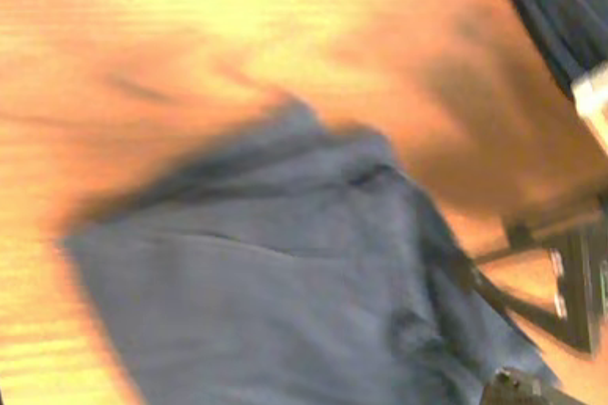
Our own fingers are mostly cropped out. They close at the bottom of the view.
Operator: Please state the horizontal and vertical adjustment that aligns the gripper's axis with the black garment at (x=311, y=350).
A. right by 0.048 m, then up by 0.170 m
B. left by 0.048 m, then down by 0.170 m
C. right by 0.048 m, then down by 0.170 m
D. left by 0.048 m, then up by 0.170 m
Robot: C.
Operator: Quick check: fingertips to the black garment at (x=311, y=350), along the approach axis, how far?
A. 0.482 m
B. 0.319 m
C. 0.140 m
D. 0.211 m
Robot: D.
